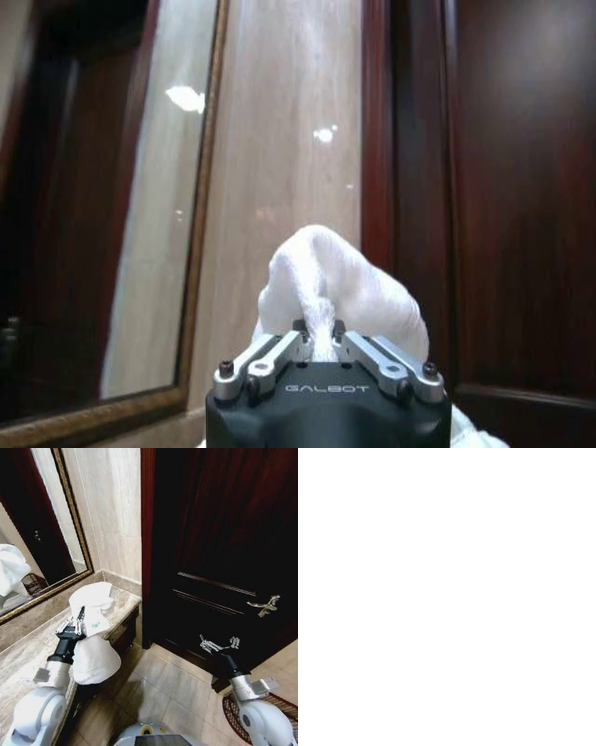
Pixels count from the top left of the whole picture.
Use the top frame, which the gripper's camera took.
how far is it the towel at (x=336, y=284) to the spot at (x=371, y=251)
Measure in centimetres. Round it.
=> 46
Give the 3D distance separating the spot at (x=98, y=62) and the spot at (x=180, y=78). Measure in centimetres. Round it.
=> 59
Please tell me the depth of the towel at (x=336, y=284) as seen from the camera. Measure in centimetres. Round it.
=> 23
